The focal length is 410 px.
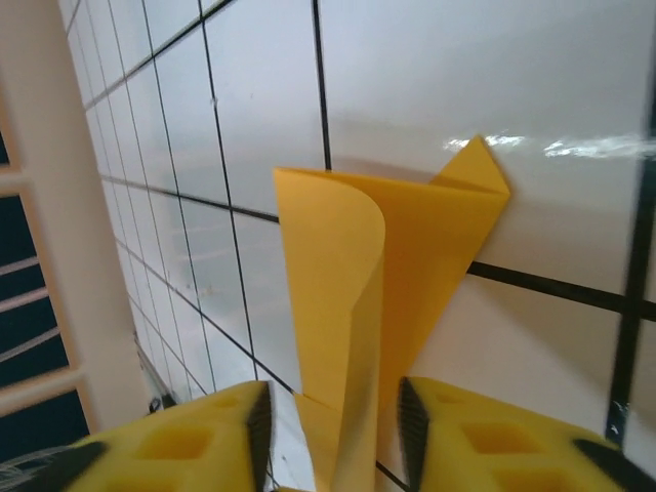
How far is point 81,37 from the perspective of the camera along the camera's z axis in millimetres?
488

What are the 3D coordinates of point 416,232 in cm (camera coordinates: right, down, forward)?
(2.3, -0.5, 10.6)

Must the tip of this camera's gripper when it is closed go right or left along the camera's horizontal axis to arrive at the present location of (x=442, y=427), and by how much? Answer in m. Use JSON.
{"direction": "right", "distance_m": 0.017}

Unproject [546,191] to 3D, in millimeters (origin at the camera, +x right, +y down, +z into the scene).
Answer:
(49, -13, 90)

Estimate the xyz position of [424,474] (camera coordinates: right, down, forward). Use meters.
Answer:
(0.019, 0.043, 0.077)

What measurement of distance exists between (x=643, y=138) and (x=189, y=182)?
266 millimetres

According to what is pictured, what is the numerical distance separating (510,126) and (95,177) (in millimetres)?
711

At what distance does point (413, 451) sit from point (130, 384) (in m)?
0.821

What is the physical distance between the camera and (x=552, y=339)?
97mm

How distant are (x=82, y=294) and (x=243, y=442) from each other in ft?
2.422

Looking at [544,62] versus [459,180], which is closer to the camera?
[544,62]

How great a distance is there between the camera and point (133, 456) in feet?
0.200

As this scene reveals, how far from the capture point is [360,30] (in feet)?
0.404

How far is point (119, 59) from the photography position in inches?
14.37

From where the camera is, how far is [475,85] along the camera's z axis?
9.8 centimetres

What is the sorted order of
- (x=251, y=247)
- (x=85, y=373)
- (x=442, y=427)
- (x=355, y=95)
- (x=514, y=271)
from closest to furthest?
(x=442, y=427)
(x=514, y=271)
(x=355, y=95)
(x=251, y=247)
(x=85, y=373)

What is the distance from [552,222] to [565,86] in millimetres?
29

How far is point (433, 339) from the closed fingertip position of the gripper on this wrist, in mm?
49

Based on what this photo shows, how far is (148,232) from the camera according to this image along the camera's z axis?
439mm

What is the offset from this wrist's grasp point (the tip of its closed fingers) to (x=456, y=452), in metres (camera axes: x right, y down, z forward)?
(0.017, -0.004, -0.033)

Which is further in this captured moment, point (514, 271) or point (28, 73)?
point (28, 73)

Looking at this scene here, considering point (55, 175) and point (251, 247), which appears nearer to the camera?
point (251, 247)

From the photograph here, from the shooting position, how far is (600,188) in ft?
0.267

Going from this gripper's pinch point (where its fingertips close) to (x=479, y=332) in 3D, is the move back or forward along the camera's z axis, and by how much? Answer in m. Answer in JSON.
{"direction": "forward", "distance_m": 0.021}

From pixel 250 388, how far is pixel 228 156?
6.54 inches

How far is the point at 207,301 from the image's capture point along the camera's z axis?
32.0 centimetres

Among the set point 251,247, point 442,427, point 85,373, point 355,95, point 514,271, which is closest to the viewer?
point 442,427
